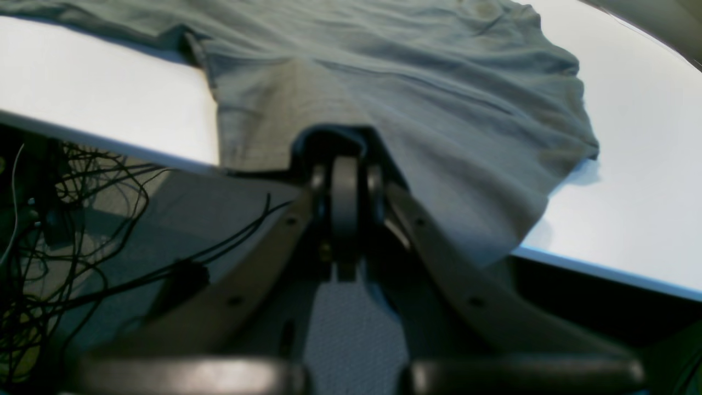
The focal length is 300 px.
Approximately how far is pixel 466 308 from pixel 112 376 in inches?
2.14

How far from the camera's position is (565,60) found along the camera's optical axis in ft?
0.778

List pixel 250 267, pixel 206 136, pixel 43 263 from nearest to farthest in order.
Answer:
pixel 250 267
pixel 206 136
pixel 43 263

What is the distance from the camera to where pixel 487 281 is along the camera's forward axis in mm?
62

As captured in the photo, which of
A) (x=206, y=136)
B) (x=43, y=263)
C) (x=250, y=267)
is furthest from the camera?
(x=43, y=263)

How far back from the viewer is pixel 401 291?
0.276 ft

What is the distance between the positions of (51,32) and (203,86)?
0.083 meters

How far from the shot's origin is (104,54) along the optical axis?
0.147 meters

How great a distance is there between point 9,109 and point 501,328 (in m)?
0.180

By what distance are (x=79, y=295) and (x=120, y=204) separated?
0.852 ft

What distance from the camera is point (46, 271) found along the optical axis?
0.702 m

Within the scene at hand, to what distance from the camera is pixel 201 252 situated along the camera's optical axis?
83.5cm

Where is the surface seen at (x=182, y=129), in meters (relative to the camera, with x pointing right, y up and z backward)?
(-0.074, 0.030, -0.130)

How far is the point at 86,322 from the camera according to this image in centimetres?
66.8

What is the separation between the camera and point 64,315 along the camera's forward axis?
2.182 ft

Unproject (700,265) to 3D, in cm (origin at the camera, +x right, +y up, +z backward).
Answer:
(20.3, -4.0, -17.1)

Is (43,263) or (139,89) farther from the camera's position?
(43,263)

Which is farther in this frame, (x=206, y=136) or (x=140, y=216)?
(x=140, y=216)

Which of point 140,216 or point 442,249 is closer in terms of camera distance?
point 442,249

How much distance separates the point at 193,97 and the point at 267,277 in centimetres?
11.6

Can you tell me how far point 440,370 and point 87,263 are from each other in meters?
0.971

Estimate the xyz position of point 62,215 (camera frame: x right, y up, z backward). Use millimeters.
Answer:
(-758, -47, -777)

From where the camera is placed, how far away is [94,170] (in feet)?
2.877
